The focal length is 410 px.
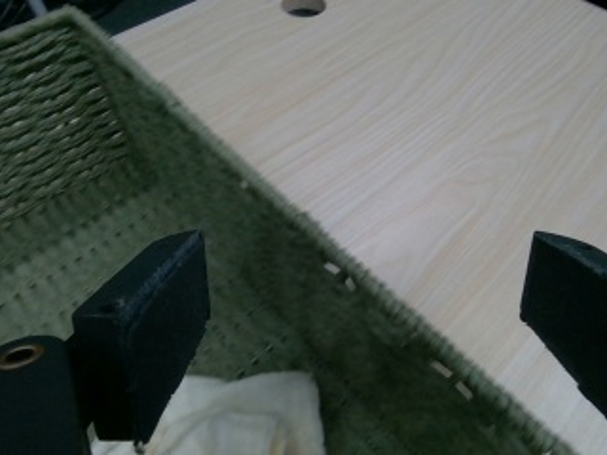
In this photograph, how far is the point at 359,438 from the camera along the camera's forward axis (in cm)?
21.9

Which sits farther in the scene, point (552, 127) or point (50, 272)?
point (552, 127)

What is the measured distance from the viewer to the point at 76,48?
0.249 metres

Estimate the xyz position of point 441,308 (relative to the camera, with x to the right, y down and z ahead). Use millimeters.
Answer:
(89, 52, 260)

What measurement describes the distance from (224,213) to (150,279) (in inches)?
5.73

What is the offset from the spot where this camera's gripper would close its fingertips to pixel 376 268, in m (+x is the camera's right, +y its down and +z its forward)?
(0.033, 0.020, 0.164)

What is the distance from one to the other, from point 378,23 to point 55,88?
1.039 ft

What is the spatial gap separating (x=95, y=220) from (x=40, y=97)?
8.5cm

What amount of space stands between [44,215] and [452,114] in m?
0.330

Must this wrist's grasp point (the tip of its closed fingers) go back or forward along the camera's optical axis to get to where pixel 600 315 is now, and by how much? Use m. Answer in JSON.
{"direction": "back", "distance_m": 0.042}

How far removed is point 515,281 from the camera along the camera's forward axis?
268 millimetres

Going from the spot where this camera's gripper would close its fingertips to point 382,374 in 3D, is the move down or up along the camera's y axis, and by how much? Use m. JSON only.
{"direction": "down", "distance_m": 0.057}

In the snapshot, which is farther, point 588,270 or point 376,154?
point 376,154

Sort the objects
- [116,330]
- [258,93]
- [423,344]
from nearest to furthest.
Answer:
[116,330]
[423,344]
[258,93]

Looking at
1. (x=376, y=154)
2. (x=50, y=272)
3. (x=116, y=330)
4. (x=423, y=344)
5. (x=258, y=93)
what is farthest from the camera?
(x=258, y=93)

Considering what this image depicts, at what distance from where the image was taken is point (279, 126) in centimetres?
35.0

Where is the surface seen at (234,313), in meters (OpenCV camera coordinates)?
(-0.042, 0.053, 0.258)

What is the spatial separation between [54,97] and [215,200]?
131mm

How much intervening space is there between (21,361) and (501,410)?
0.119m

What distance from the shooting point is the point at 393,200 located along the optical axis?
306 millimetres

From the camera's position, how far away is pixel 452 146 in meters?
0.334

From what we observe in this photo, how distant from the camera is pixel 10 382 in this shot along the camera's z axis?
5.9 cm

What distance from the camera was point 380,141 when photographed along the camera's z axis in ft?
1.112

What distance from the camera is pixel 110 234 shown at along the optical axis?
0.291 m

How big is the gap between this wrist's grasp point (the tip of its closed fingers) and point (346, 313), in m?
0.063

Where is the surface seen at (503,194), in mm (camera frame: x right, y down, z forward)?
(154, -26, 307)

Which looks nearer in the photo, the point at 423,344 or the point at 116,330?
the point at 116,330
